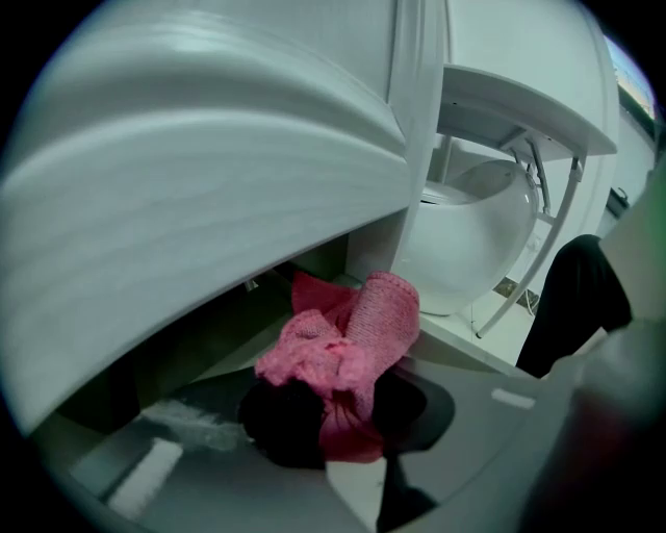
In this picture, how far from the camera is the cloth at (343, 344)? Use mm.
68 mm

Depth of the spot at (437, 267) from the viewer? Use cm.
40.7 cm

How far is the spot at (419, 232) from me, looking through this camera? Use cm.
38.3 cm

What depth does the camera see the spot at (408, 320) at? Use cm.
8.0 cm

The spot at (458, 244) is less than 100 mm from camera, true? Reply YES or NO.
NO

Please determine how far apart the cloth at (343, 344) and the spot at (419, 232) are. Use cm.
40.5 cm

